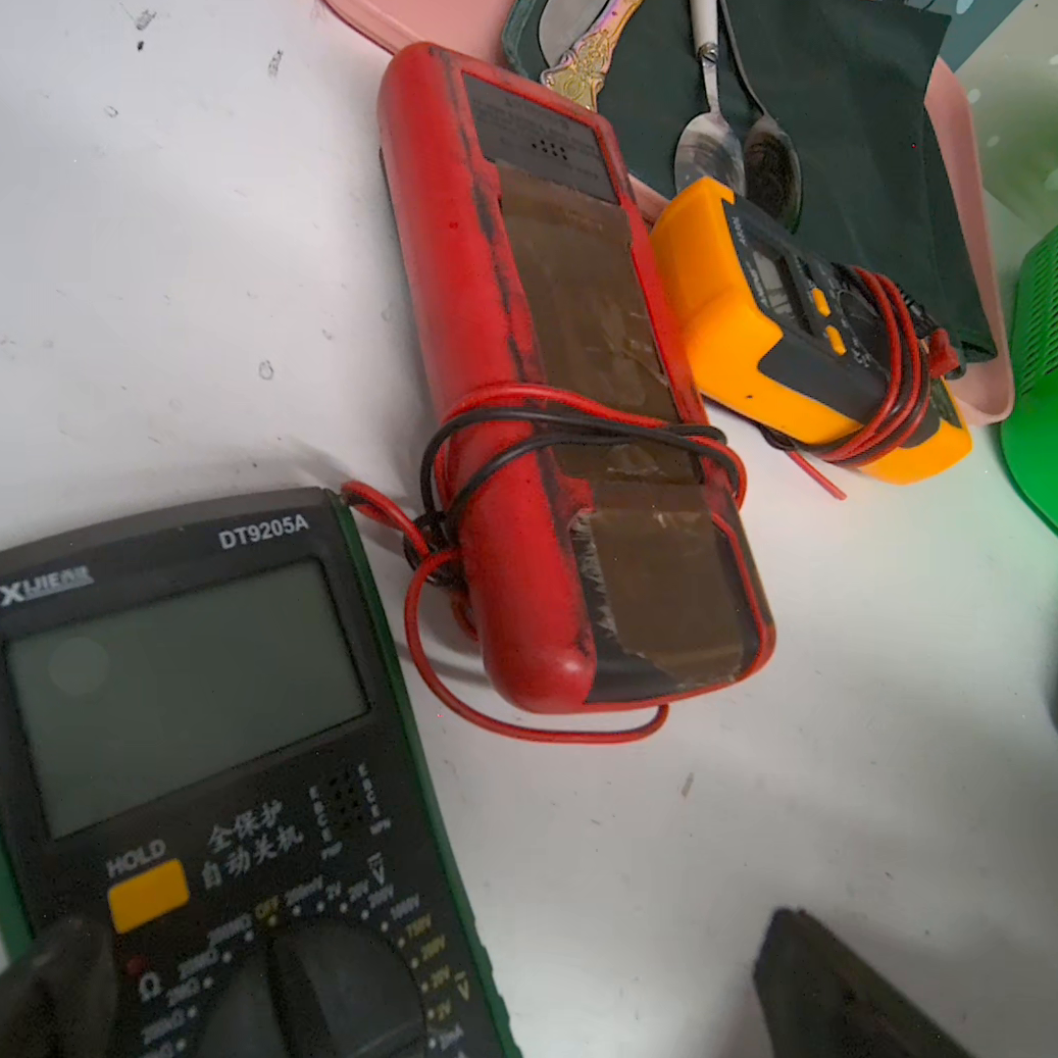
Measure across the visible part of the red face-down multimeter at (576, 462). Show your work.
Real size ≈ 18.2 cm
Opposite edges: (437, 47), (658, 704)
Apparent size = sqrt((658 - 437)^2 + (704 - 47)^2) = 693 px
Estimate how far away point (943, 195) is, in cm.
38.0
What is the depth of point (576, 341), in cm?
18.6
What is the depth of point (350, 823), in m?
0.138
